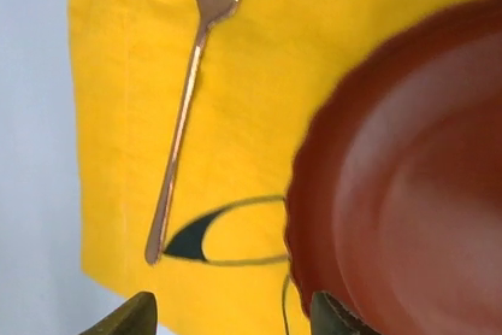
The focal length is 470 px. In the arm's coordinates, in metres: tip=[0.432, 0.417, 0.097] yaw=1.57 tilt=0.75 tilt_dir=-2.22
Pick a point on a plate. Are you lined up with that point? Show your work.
Plate: at (474, 207)
Spot straight below the gripper: (333, 224)
Error right in the picture ≈ 0.052 m
Error up in the picture ≈ 0.020 m
Picture right, in the arm's axes = (cos(yaw), sin(yaw)) = (cos(1.57), sin(1.57)) = (0.001, 1.000)
Picture up, in the arm's axes = (-sin(yaw), cos(yaw)) = (-1.000, 0.001)
Move = error right × picture right + error up × picture up = 0.052 × (0.001, 1.000) + 0.020 × (-1.000, 0.001) = (-0.020, 0.052) m
Goal = tip + move = (0.432, 0.417) + (-0.020, 0.052) = (0.412, 0.469) m
Distance to move = √((-0.020)² + 0.052²) = 0.056 m
Lined up (within 0.02 m)? 0.056 ≥ 0.02, so no
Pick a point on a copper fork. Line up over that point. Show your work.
Copper fork: at (187, 110)
Spot straight below the gripper: (333, 224)
Error right in the picture ≈ -0.082 m
Error up in the picture ≈ 0.038 m
Picture right, in the arm's axes = (cos(yaw), sin(yaw)) = (cos(1.57), sin(1.57)) = (0.001, 1.000)
Picture up, in the arm's axes = (-sin(yaw), cos(yaw)) = (-1.000, 0.001)
Move = error right × picture right + error up × picture up = -0.082 × (0.001, 1.000) + 0.038 × (-1.000, 0.001) = (-0.038, -0.082) m
Goal = tip + move = (0.432, 0.417) + (-0.038, -0.082) = (0.394, 0.335) m
Distance to move = √((-0.038)² + (-0.082)²) = 0.090 m
Lined up already (within 0.02 m)? 0.090 ≥ 0.02, so no
